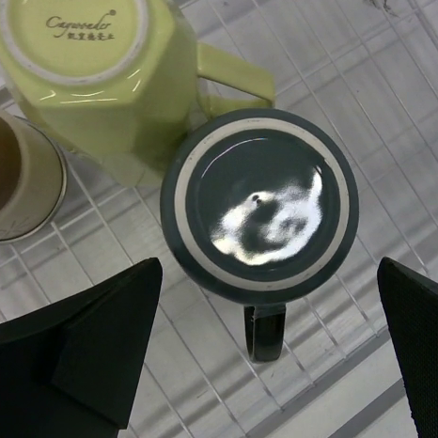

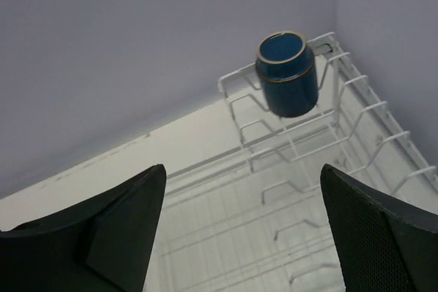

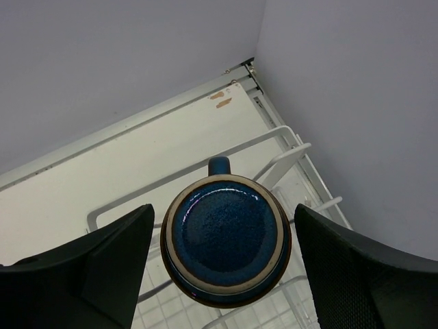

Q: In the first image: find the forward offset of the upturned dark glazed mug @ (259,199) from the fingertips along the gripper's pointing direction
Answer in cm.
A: approx. 2.0 cm
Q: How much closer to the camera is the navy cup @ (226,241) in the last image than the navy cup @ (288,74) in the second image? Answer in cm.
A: 17.6 cm
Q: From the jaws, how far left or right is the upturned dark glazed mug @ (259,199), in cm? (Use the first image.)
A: left 0.3 cm
